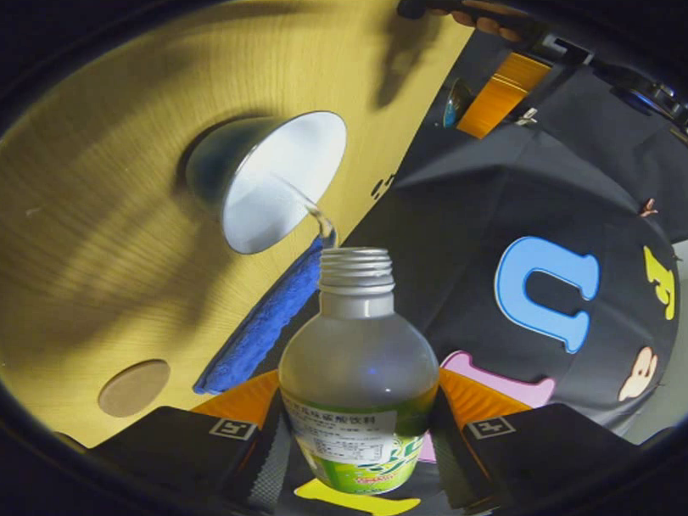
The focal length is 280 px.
I'd like the distance from the camera to the surface at x=175, y=221. roughly 11.5 cm
Tell me whether the surface at x=543, y=357 is closer to the camera than the surface at x=479, y=154. Reply YES or NO. YES
Need depth of the surface at x=215, y=255 from the camera. roughly 16.9 cm
Distance of the surface at x=519, y=320 from the lens? roughly 47.6 cm
How far into the scene is the surface at x=474, y=210, counting from the camera? roughly 57.0 cm
Tell me how far into the scene the surface at x=370, y=297 sits, measured from the camera. roughly 8.7 cm
Checking: how far is the surface at x=215, y=255 from the surface at x=519, y=320? roughly 57.9 cm
